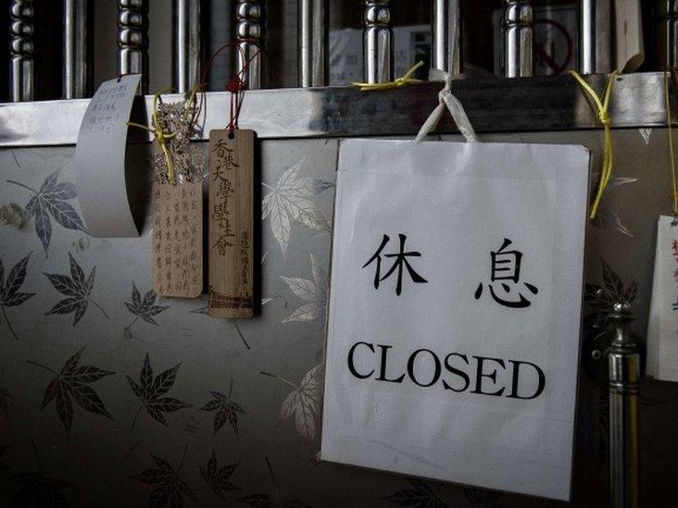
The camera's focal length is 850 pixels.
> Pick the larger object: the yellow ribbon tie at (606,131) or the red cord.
The yellow ribbon tie.
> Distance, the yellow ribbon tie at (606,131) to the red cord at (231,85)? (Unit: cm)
35 centimeters.
